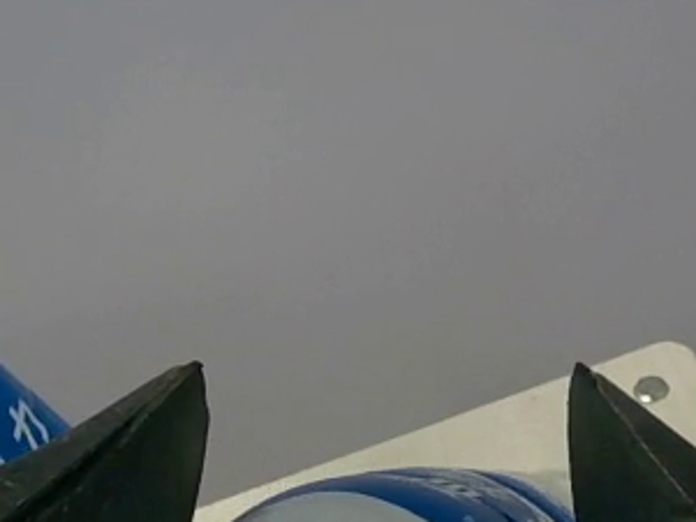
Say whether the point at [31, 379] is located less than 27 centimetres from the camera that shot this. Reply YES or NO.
NO

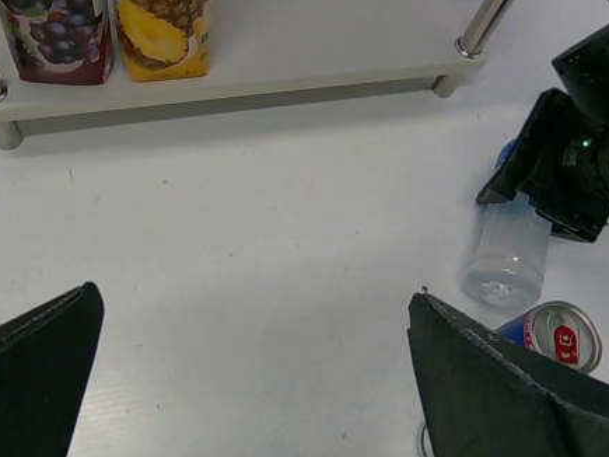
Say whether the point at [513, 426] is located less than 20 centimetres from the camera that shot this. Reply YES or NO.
YES

